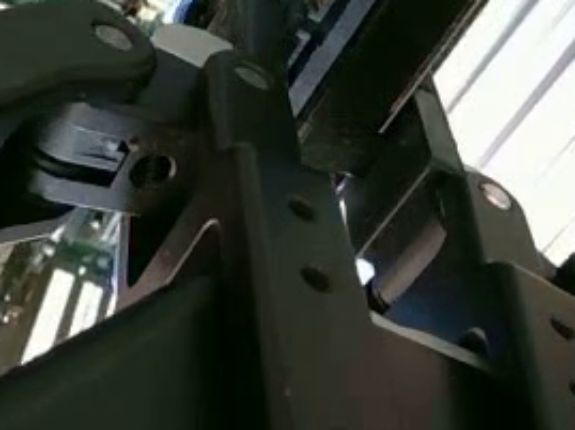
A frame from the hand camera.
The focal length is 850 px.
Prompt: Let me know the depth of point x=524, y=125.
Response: I'd estimate 50.5 centimeters.

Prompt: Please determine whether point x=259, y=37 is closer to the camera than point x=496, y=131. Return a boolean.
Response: True

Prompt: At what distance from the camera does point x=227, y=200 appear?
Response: 9.3 centimeters, roughly.

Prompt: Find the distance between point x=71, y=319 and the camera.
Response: 50.9 centimeters, roughly.

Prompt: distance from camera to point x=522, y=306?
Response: 9.8 centimeters.

